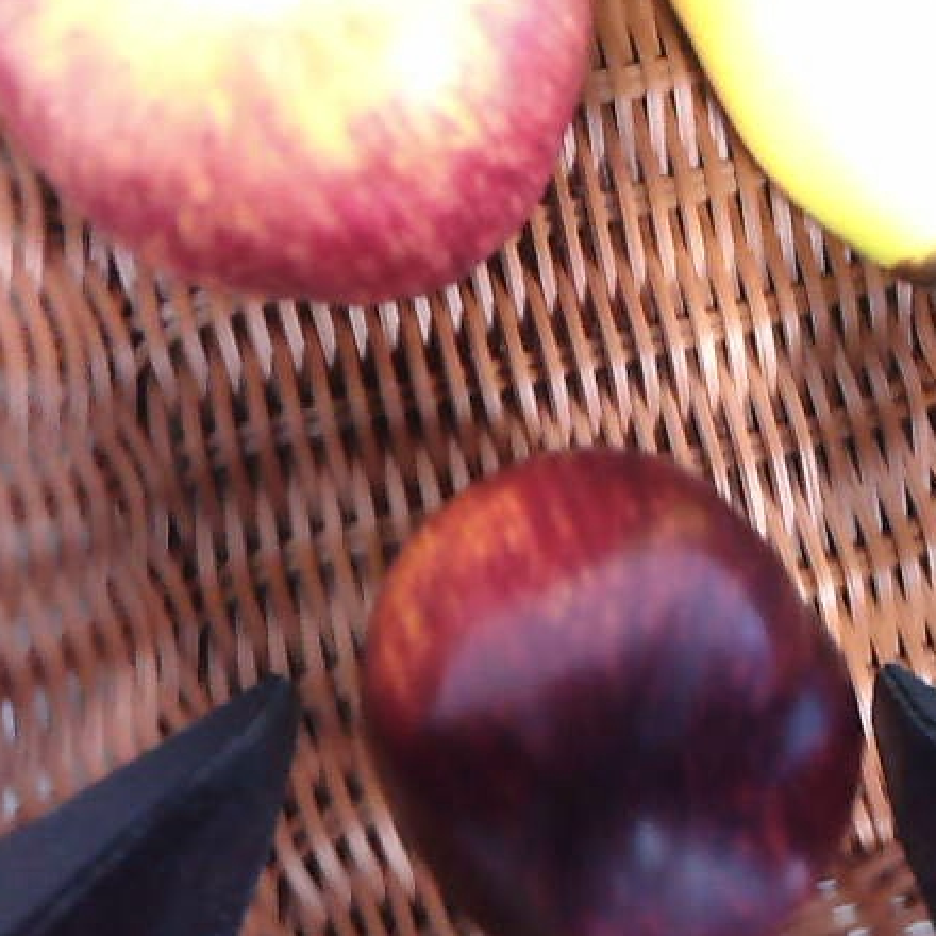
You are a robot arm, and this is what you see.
Operator: Which direction and how far sideways to align the fingertips with the red-yellow apple near 275,103?
Robot: The side offset from the fingertips to the red-yellow apple near 275,103 works out to 1.2 in left.
Operator: lateral delta fingertips to the banana near 828,81
Robot: Centering the tool tip on the banana near 828,81 calls for a sideways translation of 1.2 in right.
Operator: From the camera, how far is the banana near 828,81?
Robot: The estimated depth of the banana near 828,81 from the camera is 5.1 in.
Operator: What movement along the gripper's own three axes takes its tips to the plum near 603,696?
Robot: The hand-frame displacement from the fingertips to the plum near 603,696 is 0.0 in right, 0.5 in up and 0.8 in back.
